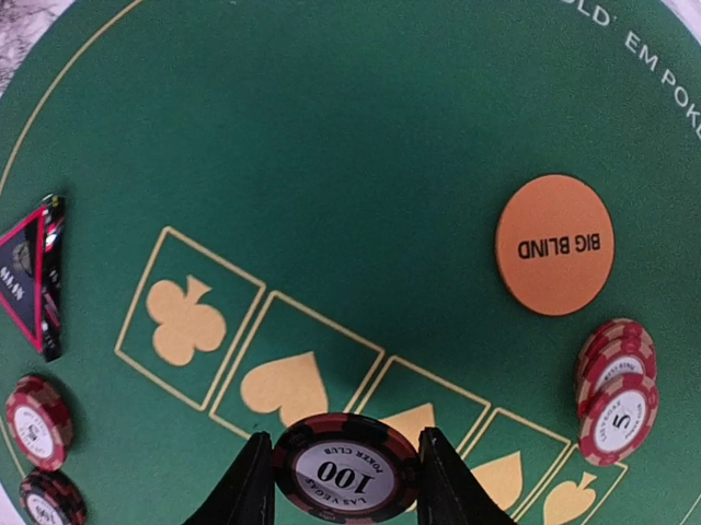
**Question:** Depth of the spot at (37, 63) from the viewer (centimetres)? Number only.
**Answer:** 12.4

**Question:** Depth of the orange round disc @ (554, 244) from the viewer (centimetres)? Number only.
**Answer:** 11.8

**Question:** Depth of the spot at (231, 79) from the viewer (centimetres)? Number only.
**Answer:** 12.1

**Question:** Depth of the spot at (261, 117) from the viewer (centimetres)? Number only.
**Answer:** 12.1

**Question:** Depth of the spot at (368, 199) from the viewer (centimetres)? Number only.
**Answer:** 12.1

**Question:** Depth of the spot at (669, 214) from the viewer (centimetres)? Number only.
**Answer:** 11.7

